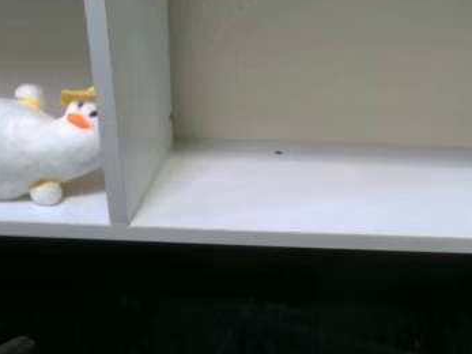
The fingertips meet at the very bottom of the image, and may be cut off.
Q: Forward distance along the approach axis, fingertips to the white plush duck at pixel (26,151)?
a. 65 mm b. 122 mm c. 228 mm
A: c. 228 mm
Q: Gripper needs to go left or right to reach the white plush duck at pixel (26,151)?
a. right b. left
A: b. left
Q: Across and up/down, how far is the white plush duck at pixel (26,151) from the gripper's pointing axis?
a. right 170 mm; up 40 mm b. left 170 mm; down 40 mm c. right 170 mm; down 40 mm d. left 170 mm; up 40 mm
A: b. left 170 mm; down 40 mm
